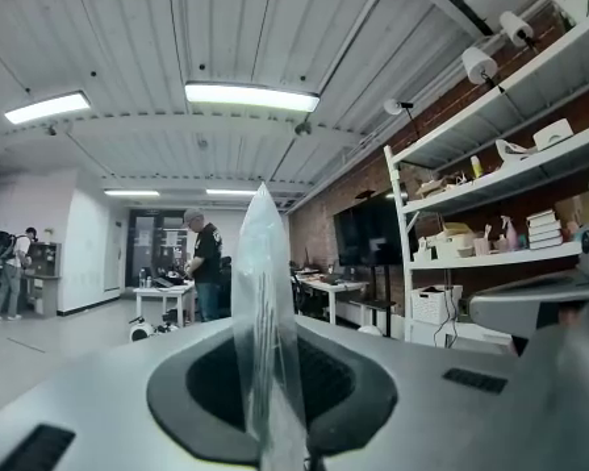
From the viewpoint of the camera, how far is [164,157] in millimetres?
2760

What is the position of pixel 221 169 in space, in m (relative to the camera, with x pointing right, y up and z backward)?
(-1.389, 1.285, -3.496)

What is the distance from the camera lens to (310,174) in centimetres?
417.0

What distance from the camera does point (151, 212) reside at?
184.16 inches

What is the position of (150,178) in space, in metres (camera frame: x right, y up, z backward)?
(-2.988, 1.180, -3.357)

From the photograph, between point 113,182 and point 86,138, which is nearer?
point 86,138

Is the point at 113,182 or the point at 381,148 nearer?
the point at 381,148

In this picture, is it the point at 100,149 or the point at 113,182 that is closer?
the point at 100,149

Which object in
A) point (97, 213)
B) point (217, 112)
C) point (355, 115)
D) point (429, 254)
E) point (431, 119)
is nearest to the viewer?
point (429, 254)

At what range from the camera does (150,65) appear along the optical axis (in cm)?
115.6

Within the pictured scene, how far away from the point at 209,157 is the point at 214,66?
1822 mm

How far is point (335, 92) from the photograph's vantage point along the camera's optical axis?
1.945 metres

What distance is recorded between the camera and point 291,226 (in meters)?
5.638

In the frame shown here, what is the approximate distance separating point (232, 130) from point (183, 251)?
3982 millimetres

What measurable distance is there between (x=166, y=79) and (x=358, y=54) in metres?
1.932

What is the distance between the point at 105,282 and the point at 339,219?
17.199 feet

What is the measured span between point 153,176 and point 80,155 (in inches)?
58.88

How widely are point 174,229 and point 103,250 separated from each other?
1.945 meters

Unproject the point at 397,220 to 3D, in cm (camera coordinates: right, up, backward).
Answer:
(95.9, 12.8, -177.2)

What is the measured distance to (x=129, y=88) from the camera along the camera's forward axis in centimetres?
131.6

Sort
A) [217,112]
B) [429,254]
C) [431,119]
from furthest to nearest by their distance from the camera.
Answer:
[217,112] → [431,119] → [429,254]

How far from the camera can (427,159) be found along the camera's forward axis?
152.5 cm

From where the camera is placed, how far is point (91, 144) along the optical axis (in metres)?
1.883
